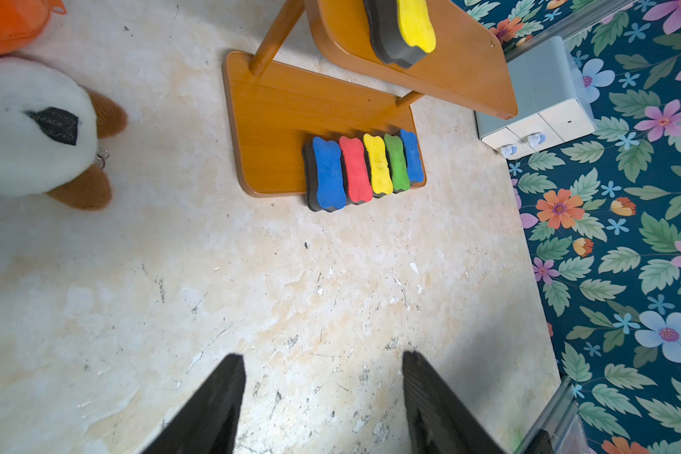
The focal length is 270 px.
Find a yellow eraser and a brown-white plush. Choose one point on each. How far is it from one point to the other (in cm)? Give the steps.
Yellow eraser: pixel (375, 144), depth: about 33.4 cm
Brown-white plush: pixel (27, 122), depth: about 14.7 cm
Offset in the image plane: about 22.2 cm
Depth offset = 33.4 - 14.7 = 18.7 cm
Straight-line distance = sqrt(offset in the image plane^2 + depth offset^2) = sqrt(22.2^2 + 18.7^2) = 29.0 cm
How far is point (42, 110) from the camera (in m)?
0.151
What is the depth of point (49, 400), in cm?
15.5
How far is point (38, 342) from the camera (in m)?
0.157
